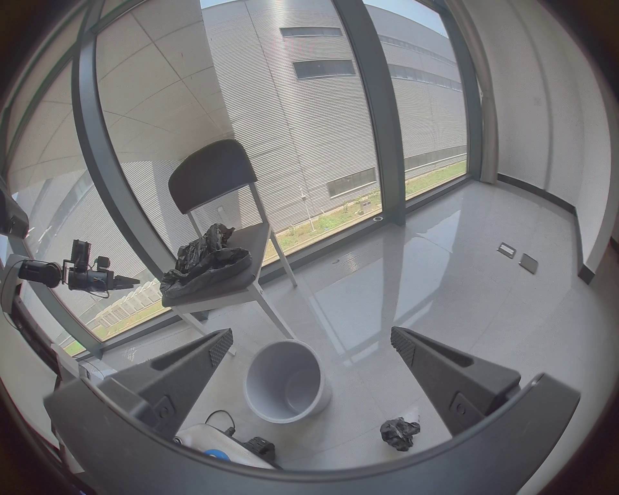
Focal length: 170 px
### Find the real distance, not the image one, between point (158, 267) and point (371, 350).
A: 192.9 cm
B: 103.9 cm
B

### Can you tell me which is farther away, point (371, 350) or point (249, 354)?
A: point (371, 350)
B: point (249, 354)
B

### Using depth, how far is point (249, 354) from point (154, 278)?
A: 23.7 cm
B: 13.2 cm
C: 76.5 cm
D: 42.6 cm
C

